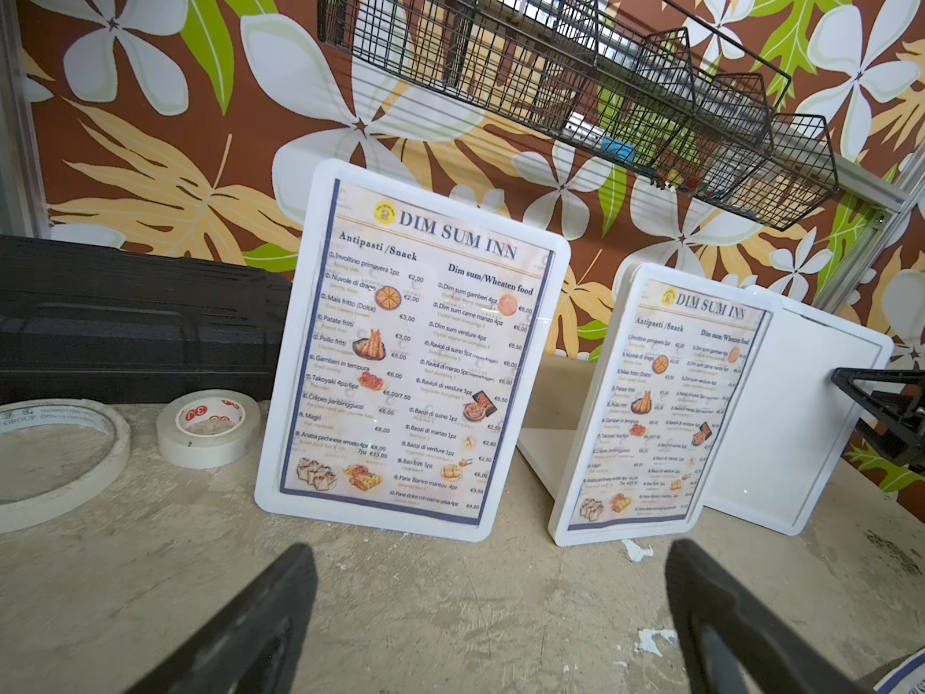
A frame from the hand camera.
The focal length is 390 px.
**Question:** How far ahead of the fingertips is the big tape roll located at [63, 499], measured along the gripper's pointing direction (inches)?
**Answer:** 3.9 inches

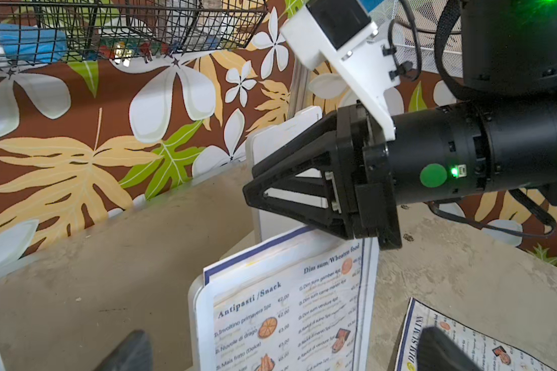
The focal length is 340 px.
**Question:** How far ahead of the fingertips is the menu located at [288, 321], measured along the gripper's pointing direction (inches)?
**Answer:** 4.2 inches

